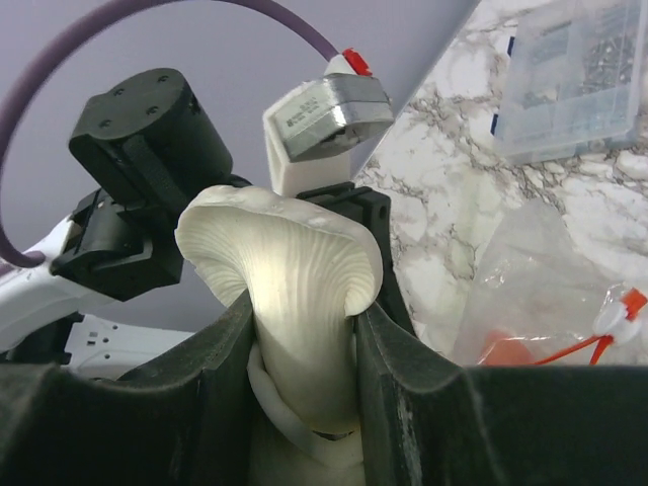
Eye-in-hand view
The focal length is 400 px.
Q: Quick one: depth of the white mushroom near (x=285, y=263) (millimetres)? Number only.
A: 115
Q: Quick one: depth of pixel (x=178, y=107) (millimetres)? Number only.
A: 194
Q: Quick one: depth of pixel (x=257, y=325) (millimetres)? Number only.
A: 118
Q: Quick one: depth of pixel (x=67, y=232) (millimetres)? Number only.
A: 286
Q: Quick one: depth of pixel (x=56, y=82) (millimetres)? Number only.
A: 524
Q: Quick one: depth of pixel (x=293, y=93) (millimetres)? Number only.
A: 179
